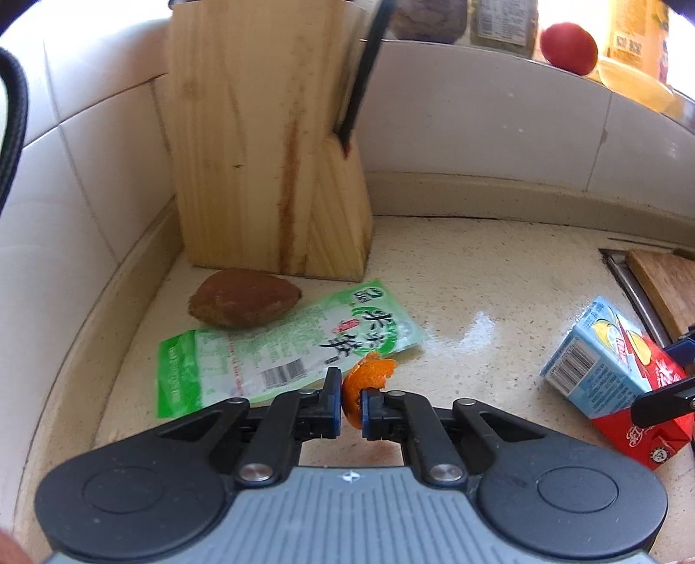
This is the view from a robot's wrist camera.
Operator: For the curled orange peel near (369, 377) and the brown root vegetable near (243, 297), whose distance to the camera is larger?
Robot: the brown root vegetable
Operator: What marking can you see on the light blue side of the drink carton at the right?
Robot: It has a black-and-white barcode printed on it.
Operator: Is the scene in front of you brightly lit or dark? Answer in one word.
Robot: Bright
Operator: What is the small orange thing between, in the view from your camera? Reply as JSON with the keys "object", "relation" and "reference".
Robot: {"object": "small orange thing", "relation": "between", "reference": "the tips of the gripper's two black fingers"}
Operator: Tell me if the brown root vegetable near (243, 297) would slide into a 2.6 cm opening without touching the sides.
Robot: no
